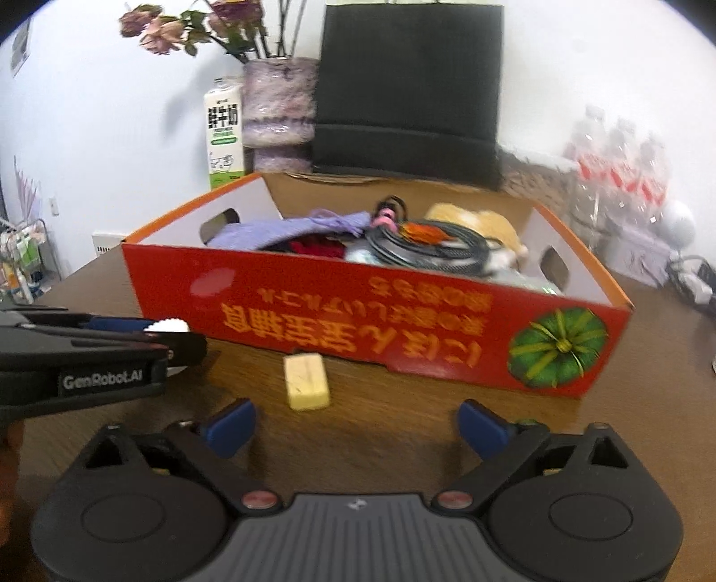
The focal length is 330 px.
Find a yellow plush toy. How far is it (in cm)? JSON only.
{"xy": [486, 223], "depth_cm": 28.7}
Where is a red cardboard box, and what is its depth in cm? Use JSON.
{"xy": [414, 322], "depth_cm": 17.2}
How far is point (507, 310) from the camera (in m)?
0.156
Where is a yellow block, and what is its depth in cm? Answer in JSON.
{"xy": [307, 383], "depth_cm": 17.7}
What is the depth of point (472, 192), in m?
0.332
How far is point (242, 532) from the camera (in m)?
0.045
